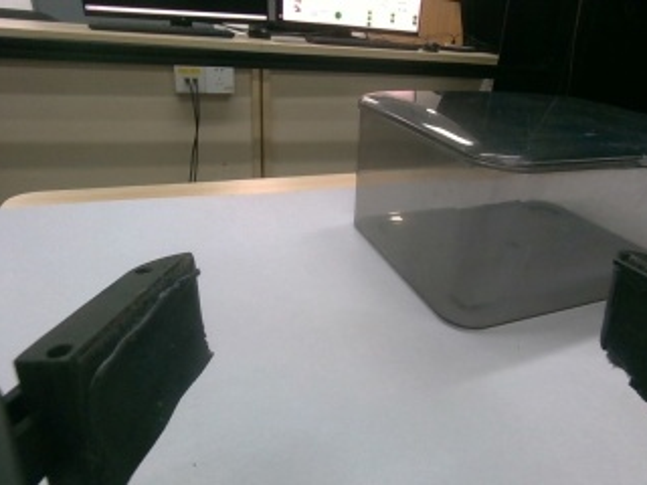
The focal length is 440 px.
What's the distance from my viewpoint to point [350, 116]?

~1.59 m

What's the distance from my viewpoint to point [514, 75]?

~1.35 m

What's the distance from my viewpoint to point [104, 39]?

~1.17 m

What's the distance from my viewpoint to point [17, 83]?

~1.20 m

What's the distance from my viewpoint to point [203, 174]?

~1.48 m

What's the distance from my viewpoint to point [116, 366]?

~0.07 m

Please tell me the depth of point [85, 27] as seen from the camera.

~1.31 m

